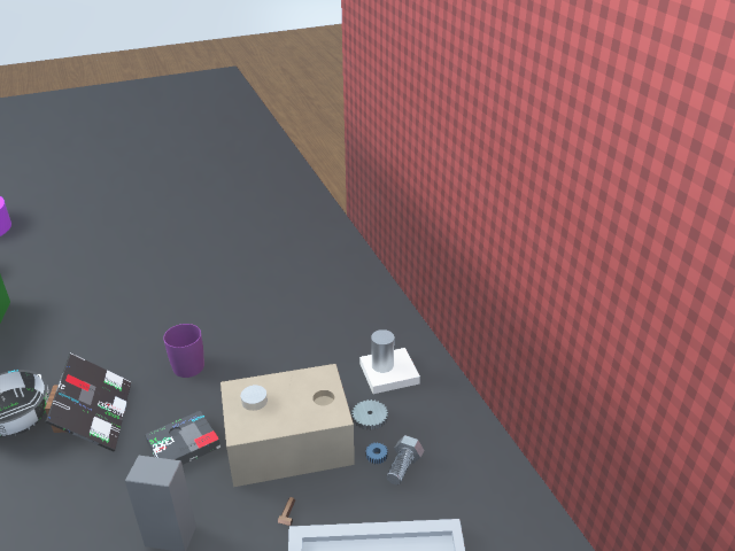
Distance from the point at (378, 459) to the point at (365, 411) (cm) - 8 cm
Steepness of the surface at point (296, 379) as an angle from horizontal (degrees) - 0°
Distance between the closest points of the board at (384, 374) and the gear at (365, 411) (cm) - 2 cm
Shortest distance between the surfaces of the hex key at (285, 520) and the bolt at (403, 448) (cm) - 11 cm
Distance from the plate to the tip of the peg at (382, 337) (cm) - 5 cm
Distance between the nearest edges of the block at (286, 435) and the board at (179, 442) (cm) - 1 cm
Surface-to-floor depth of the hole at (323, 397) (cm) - 1 cm
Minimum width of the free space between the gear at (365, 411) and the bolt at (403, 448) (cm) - 4 cm
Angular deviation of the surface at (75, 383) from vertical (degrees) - 48°
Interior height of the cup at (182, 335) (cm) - 6 cm
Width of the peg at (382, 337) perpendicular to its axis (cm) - 3 cm
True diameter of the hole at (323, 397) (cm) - 3 cm
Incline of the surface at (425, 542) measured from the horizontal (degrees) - 2°
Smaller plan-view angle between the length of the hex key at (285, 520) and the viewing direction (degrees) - 16°
